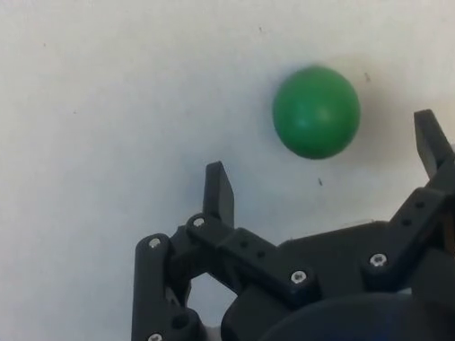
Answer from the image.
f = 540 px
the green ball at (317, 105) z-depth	25 cm
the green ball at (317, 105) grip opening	4 cm
